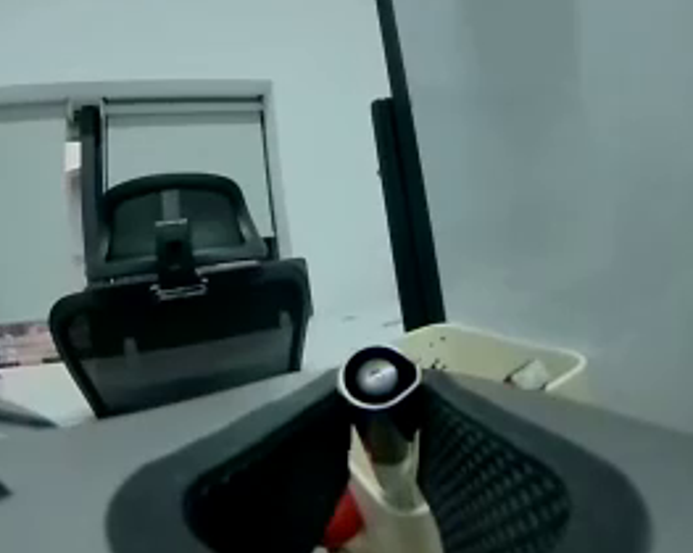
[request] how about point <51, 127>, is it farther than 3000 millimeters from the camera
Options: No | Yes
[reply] No
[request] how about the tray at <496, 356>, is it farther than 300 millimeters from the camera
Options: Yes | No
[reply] No
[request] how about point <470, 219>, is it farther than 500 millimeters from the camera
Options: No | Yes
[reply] No
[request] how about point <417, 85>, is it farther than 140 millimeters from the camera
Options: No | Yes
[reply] Yes
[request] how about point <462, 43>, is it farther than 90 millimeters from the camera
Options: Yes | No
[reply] Yes
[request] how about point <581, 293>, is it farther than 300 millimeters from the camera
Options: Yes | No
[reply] No
